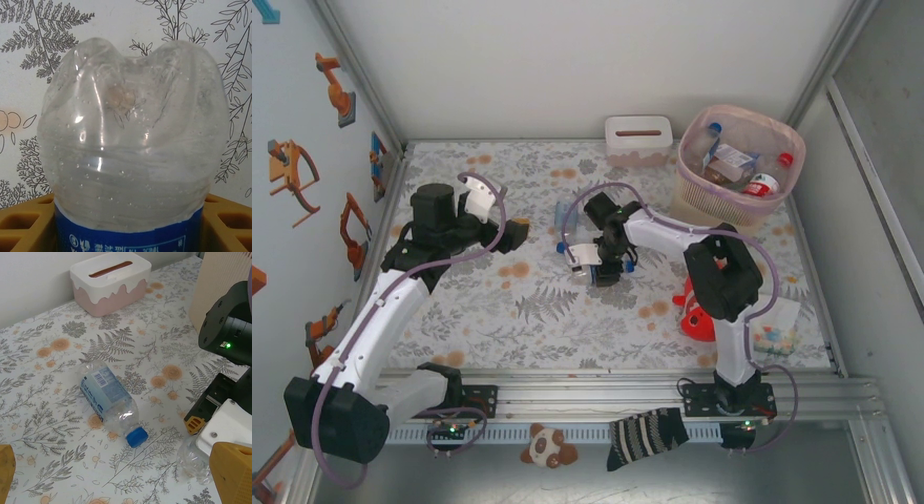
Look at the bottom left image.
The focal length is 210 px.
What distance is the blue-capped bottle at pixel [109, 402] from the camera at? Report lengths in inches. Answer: The depth is 13.1 in.
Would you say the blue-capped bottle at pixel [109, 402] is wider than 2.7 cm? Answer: yes
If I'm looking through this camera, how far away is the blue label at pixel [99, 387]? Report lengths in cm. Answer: It's 34.8 cm away.
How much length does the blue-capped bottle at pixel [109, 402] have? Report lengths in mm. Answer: Estimated 168 mm.
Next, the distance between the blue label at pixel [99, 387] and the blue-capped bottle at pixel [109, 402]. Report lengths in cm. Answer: Straight line: 3.1 cm.
